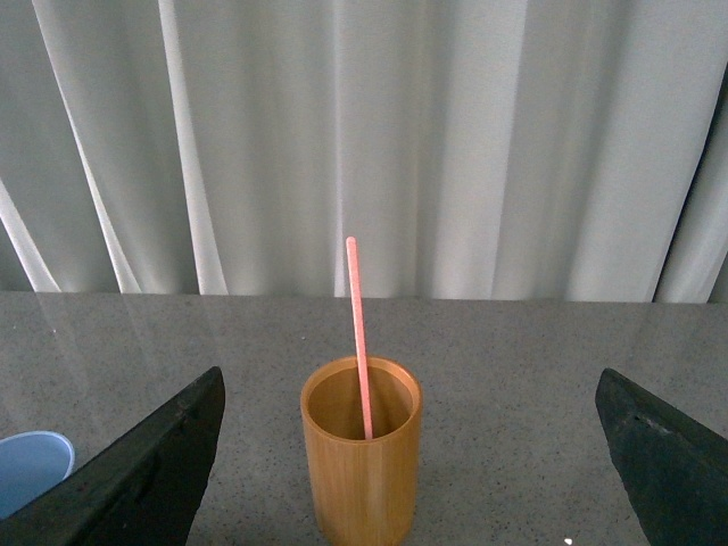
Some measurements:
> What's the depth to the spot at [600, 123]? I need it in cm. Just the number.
53.5
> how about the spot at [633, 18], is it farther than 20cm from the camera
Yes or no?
yes
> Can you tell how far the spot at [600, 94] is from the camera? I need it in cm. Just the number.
52.0
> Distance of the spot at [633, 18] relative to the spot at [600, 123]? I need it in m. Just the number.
0.109
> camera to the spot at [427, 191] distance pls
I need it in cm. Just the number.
60.0
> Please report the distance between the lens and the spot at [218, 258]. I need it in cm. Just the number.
63.5
